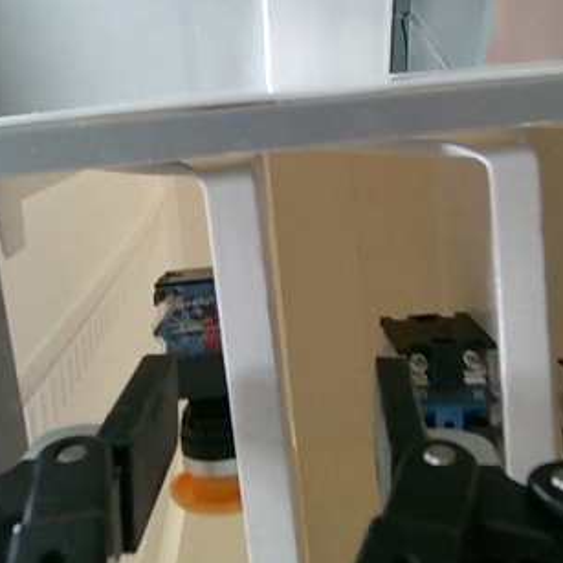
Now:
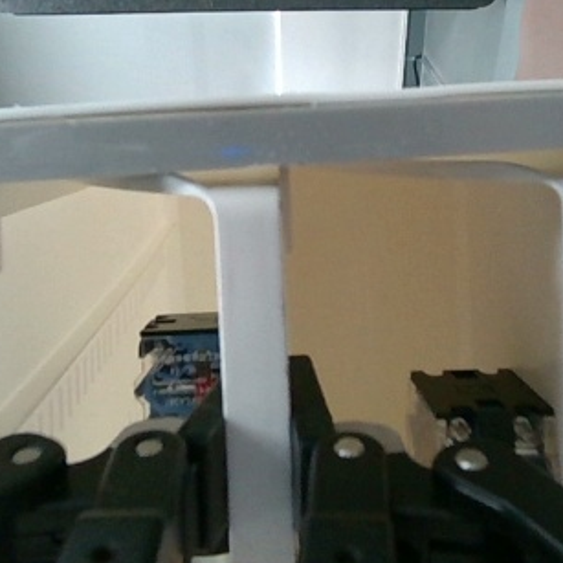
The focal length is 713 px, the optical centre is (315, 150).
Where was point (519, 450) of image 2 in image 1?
[468, 378]
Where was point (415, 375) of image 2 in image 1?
[383, 320]
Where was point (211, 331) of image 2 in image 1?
[206, 288]
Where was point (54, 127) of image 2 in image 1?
[68, 127]
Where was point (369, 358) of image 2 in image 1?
[347, 308]
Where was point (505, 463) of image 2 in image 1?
on the gripper
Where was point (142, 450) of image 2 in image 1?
on the gripper
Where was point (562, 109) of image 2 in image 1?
[484, 97]
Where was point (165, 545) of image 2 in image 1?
on the gripper
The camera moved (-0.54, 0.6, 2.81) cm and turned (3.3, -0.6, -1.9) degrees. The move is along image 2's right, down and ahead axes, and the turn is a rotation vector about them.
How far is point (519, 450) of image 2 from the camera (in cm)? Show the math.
In image 1: (468, 378)
Lens distortion: small
Without the rotation = (468, 378) rotated by (-3.3, 0.6, 1.9) degrees = (471, 430)
Disparity in x = 471 − 519 = -48 px
Pixels from centre = 471 − 315 = 156 px
Depth = (focal length × move right − pixels from centre × move ahead) / disparity = (713 × (-0.54) − 156 × 2.81) / (-48) = (-385.02 − 438.36) / (-48) = -823.38 / (-48) = 17.2 cm
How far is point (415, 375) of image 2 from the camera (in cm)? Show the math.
In image 1: (383, 320)
Lens distortion: small
Without the rotation = (383, 320) rotated by (-3.3, 0.6, 1.9) degrees = (385, 367)
Disparity in x = 385 − 415 = -30 px
Pixels from centre = 385 − 315 = 70 px
Depth = (focal length × move right − pixels from centre × move ahead) / disparity = (713 × (-0.54) − 70 × 2.81) / (-30) = (-385.02 − 196.7) / (-30) = -581.72 / (-30) = 19.4 cm
